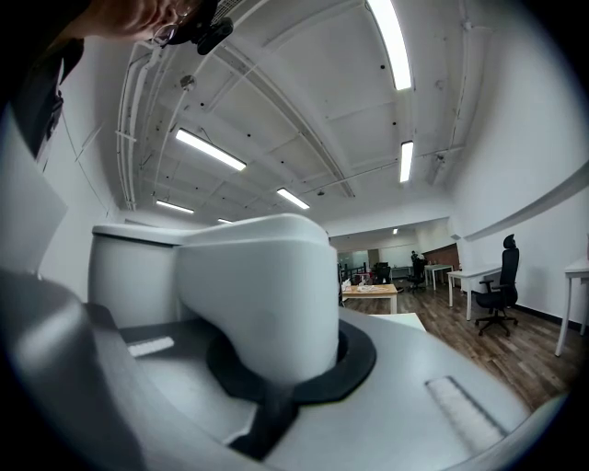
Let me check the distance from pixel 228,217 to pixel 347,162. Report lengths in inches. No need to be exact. 220 inches
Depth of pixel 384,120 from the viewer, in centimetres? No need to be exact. 175 centimetres
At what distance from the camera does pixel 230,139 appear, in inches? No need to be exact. 92 inches
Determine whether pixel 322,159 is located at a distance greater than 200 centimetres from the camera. yes
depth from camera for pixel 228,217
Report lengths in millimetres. 6196 millimetres
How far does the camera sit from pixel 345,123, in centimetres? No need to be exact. 195 centimetres
